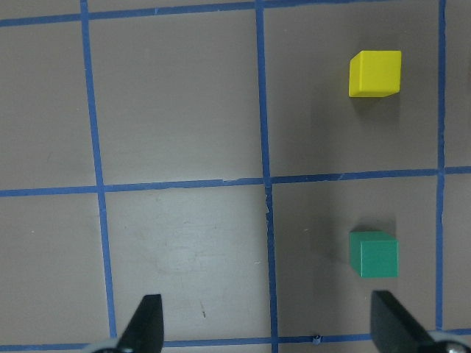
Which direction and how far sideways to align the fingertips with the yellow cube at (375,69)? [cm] right: 15.5 centimeters
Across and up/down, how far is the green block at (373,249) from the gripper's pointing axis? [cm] right: 15.9 centimeters and down: 6.6 centimeters
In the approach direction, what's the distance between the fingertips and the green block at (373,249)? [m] approximately 0.272 meters
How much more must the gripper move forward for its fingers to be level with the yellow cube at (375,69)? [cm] approximately 27.9 centimeters
